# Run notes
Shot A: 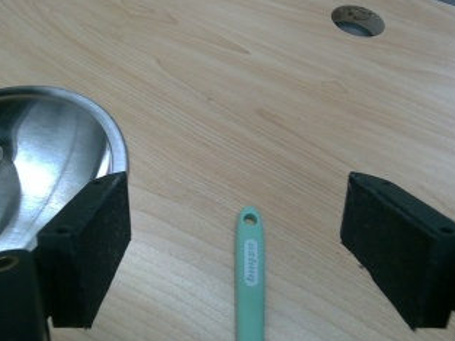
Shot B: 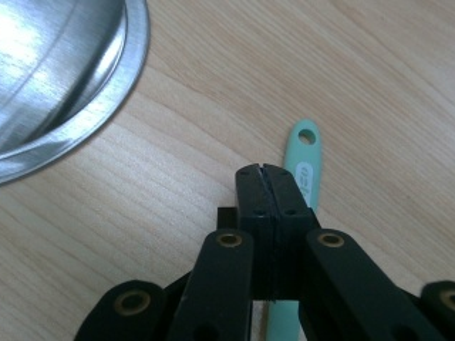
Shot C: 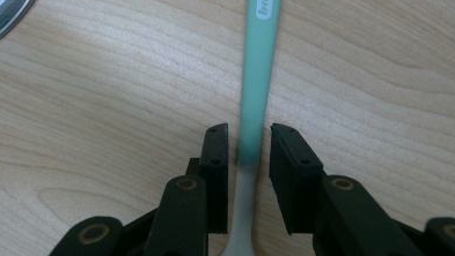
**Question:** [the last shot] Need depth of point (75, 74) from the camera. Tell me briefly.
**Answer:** About 12.1 cm from the camera.

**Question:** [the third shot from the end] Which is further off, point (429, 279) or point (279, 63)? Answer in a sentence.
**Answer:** Point (279, 63) is the more distant one.

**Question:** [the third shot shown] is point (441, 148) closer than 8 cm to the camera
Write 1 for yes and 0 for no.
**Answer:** 0

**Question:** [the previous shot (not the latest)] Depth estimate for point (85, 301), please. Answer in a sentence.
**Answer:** That's 10.6 cm.

